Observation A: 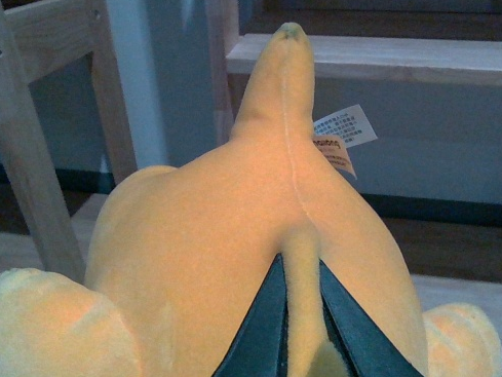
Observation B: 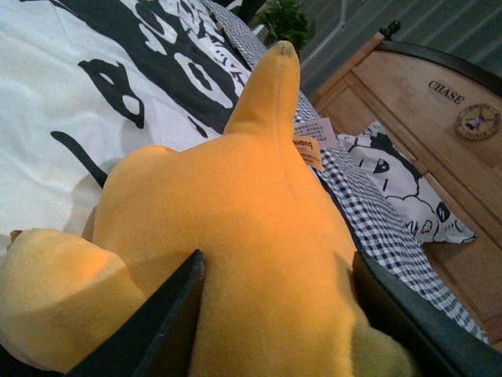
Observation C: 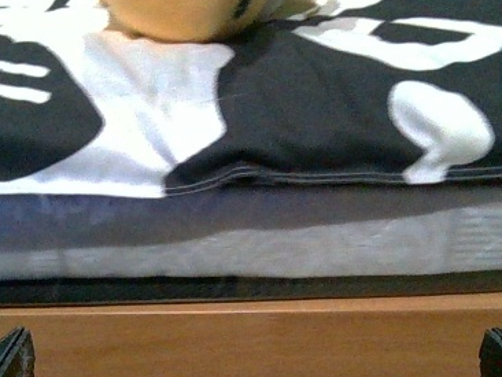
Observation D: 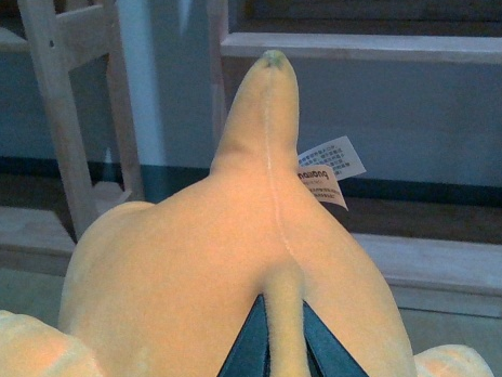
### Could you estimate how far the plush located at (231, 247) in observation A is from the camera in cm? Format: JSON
{"estimate_cm": 11.9}

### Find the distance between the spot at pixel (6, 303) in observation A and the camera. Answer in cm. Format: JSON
{"estimate_cm": 12.2}

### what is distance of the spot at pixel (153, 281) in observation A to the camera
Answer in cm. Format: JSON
{"estimate_cm": 12.2}

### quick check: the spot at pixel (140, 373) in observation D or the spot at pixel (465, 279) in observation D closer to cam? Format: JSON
{"estimate": "spot at pixel (140, 373) in observation D"}

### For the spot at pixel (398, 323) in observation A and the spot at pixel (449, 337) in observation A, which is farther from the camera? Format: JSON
{"estimate": "spot at pixel (449, 337) in observation A"}

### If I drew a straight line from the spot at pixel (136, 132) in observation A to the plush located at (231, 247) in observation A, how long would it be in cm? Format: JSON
{"estimate_cm": 70.0}

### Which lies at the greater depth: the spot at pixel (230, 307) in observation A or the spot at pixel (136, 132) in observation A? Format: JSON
{"estimate": "spot at pixel (136, 132) in observation A"}

